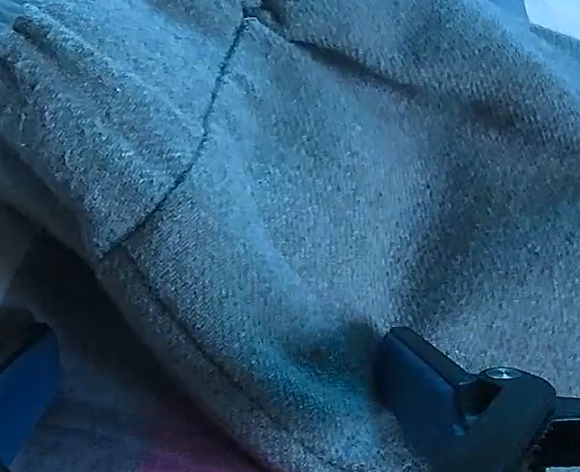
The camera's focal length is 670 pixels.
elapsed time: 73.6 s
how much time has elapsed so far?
73.6 seconds have elapsed.

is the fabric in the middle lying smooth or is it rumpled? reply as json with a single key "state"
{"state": "rumpled"}

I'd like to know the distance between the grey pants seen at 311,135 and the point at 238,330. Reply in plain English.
1.9 inches or so.

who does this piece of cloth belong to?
can't tell from the photo

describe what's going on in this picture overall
a close-up of a greyish fabric item with a visible seam fills most of the view, lying in loose folds. dark gripper fingers show at the lower left and lower right, and the whole picture has a bluish tint.

